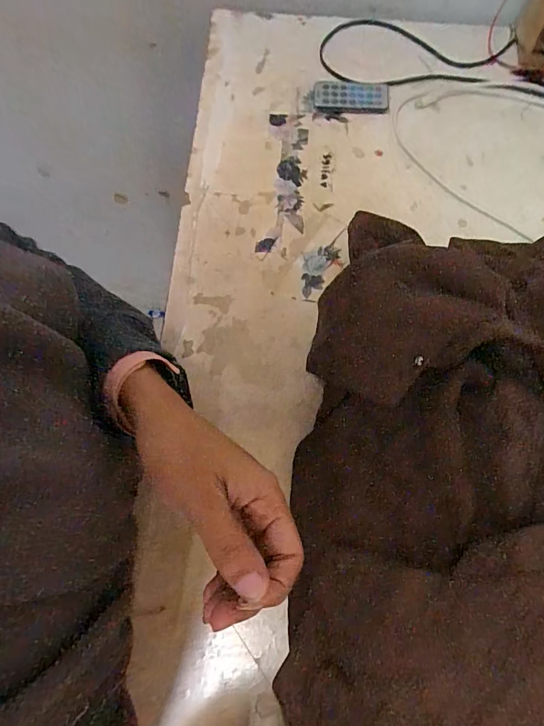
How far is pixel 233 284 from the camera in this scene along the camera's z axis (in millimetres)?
425

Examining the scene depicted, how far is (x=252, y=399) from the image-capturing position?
0.375m

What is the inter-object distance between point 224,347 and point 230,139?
251mm

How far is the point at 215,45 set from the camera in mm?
550

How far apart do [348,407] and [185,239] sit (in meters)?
0.252

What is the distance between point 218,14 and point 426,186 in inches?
13.33

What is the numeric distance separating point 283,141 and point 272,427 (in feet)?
1.063

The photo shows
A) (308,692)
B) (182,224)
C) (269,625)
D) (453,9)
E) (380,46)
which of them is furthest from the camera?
(453,9)

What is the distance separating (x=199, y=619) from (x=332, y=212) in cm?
40.1

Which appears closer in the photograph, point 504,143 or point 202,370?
point 202,370

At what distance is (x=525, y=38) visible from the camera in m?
0.485

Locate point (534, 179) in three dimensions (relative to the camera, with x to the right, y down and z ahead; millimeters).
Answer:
(293, -200, 434)

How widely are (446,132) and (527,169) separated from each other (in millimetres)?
101

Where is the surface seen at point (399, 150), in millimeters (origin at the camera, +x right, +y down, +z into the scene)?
(147, -232, 462)

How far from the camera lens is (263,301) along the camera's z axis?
413 mm

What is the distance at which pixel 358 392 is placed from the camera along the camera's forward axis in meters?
0.322

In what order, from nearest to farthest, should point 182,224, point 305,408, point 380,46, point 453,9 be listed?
point 305,408 < point 182,224 < point 380,46 < point 453,9

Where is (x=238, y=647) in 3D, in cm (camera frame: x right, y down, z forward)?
(-2.4, 22.0, 29.6)

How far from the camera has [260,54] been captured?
530 mm

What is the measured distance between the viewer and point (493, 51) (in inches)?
19.73

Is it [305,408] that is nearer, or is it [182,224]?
[305,408]

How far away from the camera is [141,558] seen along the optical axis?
326 mm

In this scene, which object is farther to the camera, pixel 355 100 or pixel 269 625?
pixel 355 100
